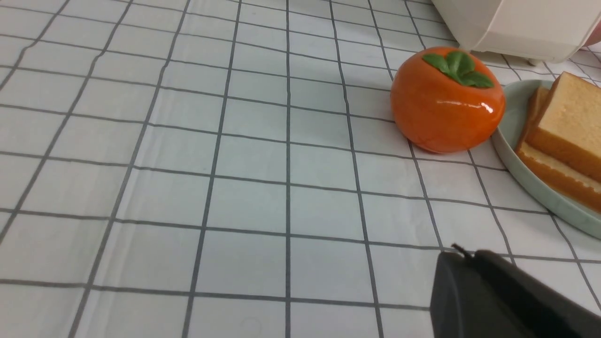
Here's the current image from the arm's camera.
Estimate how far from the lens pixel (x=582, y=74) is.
Roughly 453 mm
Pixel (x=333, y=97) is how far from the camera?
Roughly 338 mm
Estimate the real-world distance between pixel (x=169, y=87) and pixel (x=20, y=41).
Roughly 108 mm
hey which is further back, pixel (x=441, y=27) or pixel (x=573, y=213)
Pixel (x=441, y=27)
